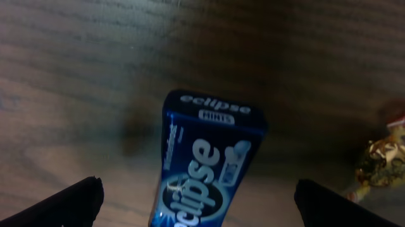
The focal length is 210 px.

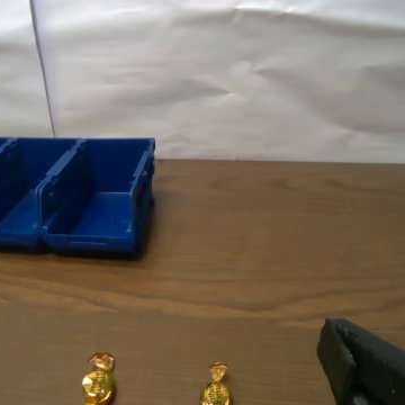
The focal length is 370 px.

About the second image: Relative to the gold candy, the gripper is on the right.
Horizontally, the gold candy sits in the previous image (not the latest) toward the right.
